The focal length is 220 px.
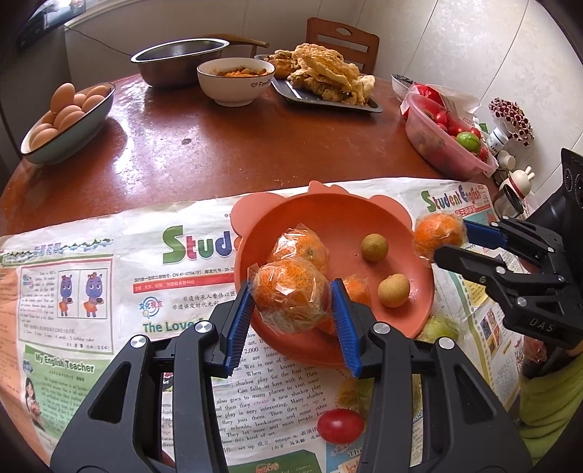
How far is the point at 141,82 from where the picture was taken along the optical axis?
312mm

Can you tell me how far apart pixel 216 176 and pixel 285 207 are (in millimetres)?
86

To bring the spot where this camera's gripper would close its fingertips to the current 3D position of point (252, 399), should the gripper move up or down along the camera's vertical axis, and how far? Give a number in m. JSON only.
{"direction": "down", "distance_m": 0.072}

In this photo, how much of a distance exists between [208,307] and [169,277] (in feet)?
0.120

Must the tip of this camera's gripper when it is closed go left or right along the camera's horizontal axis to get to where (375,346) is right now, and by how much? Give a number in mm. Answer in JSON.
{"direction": "right", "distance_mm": 31}

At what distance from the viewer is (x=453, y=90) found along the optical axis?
0.312 m

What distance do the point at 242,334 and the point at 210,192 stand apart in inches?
5.68

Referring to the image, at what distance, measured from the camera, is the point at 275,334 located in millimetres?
125

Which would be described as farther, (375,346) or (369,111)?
(369,111)

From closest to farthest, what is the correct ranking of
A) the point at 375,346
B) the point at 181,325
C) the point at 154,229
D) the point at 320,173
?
the point at 375,346
the point at 181,325
the point at 154,229
the point at 320,173

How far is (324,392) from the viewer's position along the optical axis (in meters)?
0.125

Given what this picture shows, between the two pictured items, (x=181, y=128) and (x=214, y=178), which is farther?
(x=181, y=128)

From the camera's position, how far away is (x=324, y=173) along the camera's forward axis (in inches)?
9.41

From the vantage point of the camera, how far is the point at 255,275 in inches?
4.31

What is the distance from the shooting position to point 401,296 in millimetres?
151

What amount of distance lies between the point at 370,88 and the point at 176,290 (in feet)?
1.422

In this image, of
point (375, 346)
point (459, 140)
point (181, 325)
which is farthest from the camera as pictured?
point (459, 140)

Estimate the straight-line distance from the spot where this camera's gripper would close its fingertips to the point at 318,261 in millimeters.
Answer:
24

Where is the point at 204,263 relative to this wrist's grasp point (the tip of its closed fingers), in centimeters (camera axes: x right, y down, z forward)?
(-6.3, -1.3, 2.4)

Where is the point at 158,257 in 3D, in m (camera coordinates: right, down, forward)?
(-0.101, 0.019, 0.148)

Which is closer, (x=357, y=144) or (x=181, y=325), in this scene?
(x=181, y=325)

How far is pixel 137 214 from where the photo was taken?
0.525ft

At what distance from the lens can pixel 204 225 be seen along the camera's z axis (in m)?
0.169

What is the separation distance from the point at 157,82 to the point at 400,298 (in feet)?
1.490

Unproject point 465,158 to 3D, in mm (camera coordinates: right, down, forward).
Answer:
(263, -112, 251)

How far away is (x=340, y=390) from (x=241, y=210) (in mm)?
148

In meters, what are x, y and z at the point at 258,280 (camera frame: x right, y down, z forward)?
(-0.015, 0.022, 0.103)
